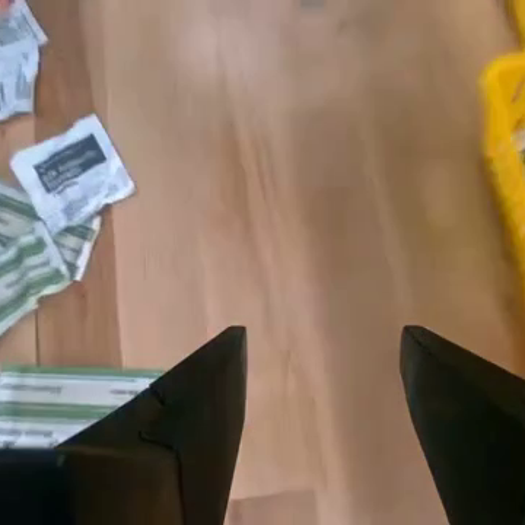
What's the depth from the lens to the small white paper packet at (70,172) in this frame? 25.5 cm, roughly.
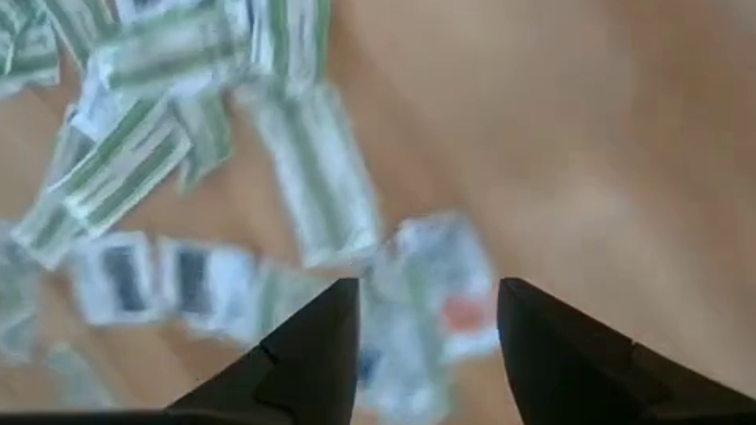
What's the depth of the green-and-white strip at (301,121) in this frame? 21.7 cm, roughly.
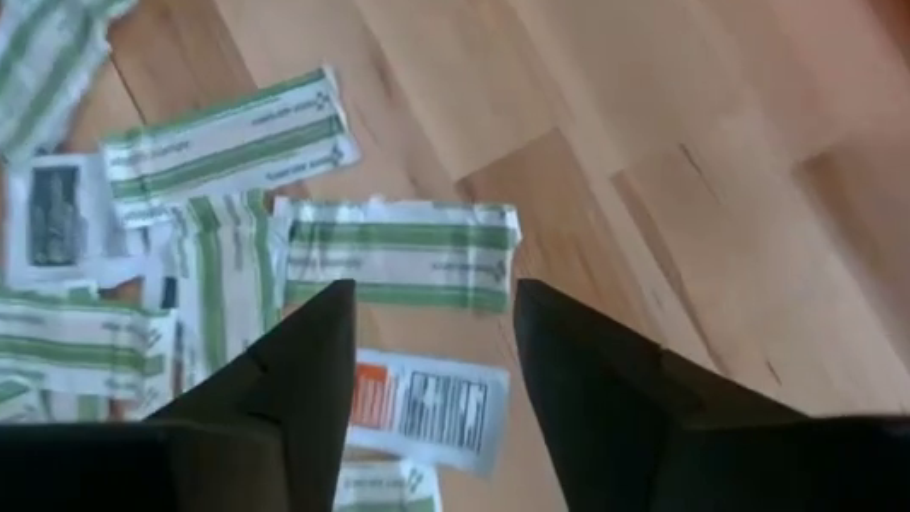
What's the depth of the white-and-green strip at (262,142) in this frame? 19.0 cm, roughly.
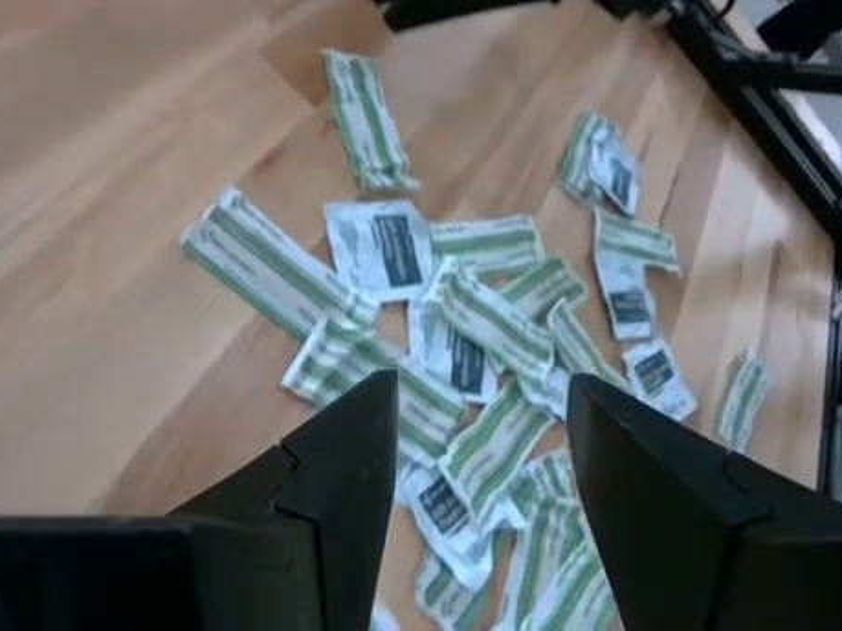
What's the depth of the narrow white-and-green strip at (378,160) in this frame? 31.0 cm, roughly.
